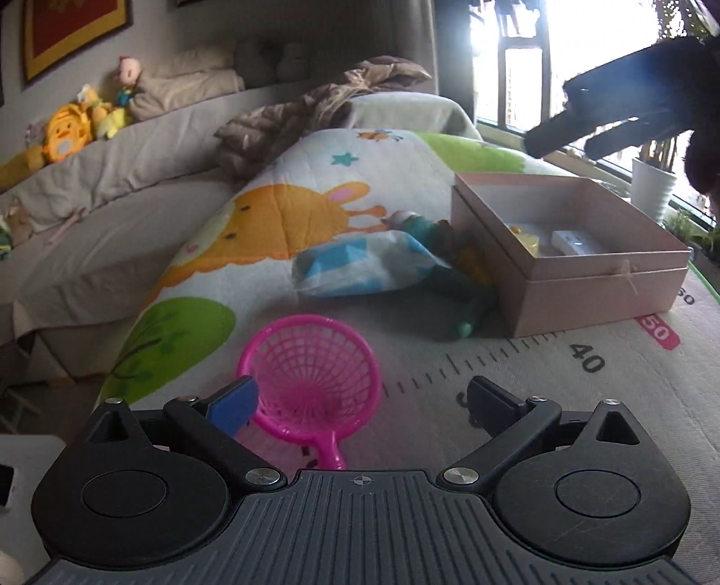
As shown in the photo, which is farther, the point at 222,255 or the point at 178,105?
the point at 178,105

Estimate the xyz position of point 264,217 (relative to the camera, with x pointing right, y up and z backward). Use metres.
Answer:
(-0.127, 0.106, -0.426)

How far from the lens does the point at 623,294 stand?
0.702 feet

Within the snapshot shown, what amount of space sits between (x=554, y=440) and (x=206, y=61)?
4.907ft

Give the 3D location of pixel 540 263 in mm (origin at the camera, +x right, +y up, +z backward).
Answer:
(118, 22, -200)

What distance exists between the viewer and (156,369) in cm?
23.2

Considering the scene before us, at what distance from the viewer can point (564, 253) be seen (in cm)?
31.5

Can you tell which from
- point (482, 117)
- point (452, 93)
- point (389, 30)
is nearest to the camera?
point (389, 30)

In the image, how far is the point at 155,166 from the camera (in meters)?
1.066

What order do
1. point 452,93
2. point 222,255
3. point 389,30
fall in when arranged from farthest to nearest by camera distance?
point 452,93 > point 389,30 > point 222,255

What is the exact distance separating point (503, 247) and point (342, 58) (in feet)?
4.291

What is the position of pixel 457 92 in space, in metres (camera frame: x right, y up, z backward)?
(0.378, 0.801, -1.104)

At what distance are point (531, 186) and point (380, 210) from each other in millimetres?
197

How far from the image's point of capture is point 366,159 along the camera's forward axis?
0.511 metres

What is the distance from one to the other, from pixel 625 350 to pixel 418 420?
0.182 m

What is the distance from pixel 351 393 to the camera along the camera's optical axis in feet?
0.649

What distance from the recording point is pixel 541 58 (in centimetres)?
204.5

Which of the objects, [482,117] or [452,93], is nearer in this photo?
[452,93]

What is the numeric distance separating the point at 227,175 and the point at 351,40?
0.816 metres

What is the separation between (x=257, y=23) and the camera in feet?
3.304

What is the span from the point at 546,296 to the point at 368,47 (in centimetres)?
135.4

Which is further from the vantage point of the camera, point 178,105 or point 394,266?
point 178,105

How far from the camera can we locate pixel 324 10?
103.3cm
